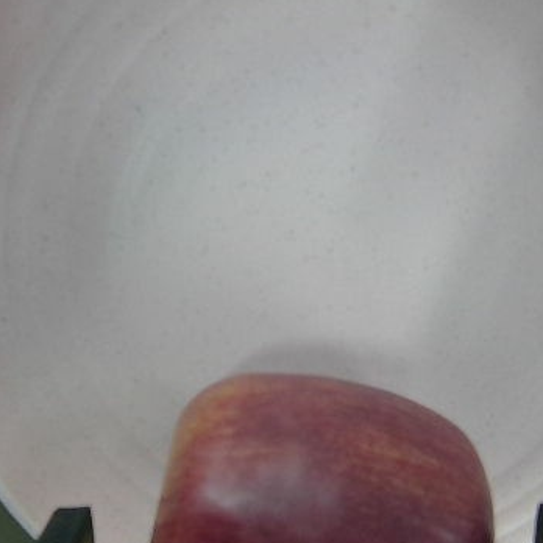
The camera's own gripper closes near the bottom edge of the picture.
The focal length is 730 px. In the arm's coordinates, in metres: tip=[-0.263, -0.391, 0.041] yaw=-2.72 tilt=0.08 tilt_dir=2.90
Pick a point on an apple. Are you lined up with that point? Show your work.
Apple: pixel (317, 542)
Spot straight below the gripper: (311, 528)
Gap right in the image ~ -0.002 m
Gap up in the image ~ 0.012 m
Image right, in the arm's axes = (cos(yaw), sin(yaw)) = (cos(-2.72), sin(-2.72)) = (-0.912, -0.409)
Image up, in the arm's axes = (-sin(yaw), cos(yaw)) = (0.409, -0.912)
Move = gap right * image right + gap up * image up = -0.002 * (-0.912, -0.409) + 0.012 * (0.409, -0.912) = (0.007, -0.010) m
Goal = tip + move = (-0.263, -0.391) + (0.007, -0.010) = (-0.256, -0.401) m
Length of the move = sqrt(0.007**2 + (-0.010)**2) = 0.012 m
Lined up (within 0.02 m)? 0.012 < 0.02, so yes
